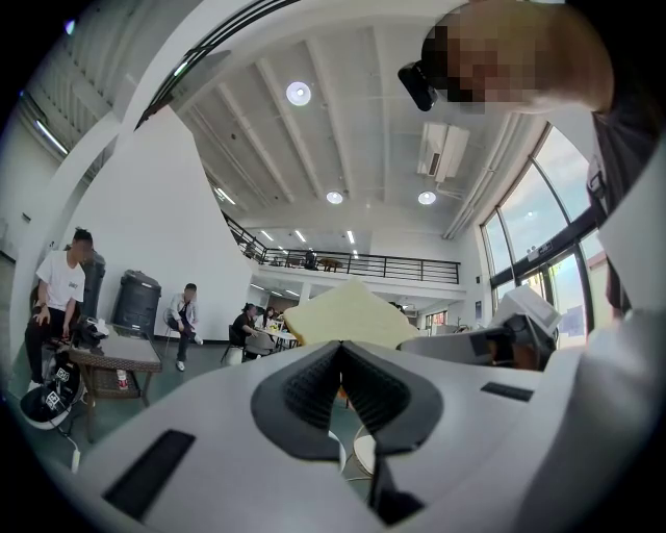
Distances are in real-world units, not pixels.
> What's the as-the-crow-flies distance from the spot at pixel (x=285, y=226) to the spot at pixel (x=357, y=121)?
511.7 cm.
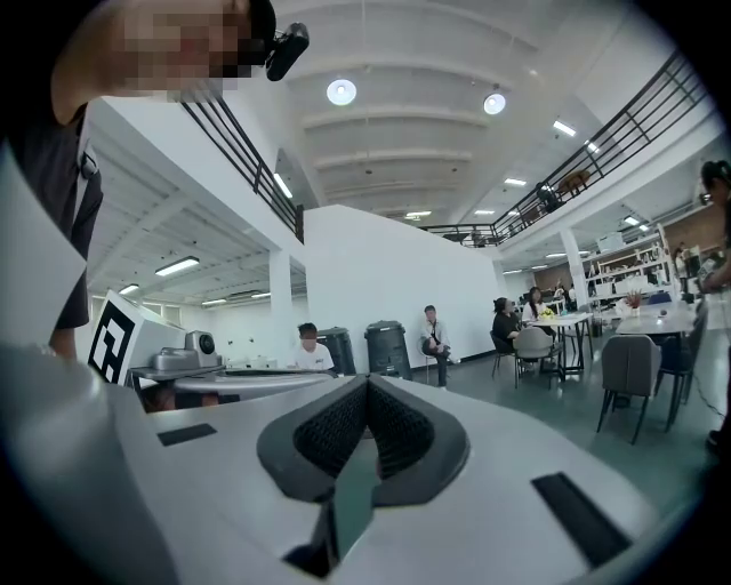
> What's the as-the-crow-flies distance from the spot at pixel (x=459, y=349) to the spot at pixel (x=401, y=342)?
147.0 cm.
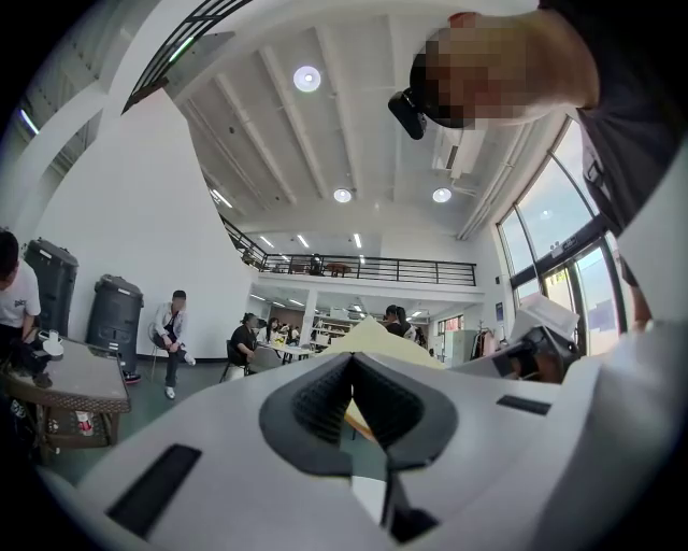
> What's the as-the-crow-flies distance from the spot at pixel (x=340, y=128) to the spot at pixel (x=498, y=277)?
595.1 cm.
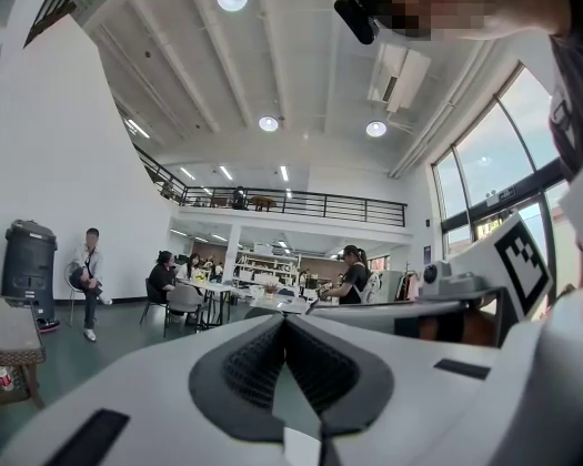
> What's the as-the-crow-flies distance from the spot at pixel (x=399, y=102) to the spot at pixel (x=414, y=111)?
107.1 cm.
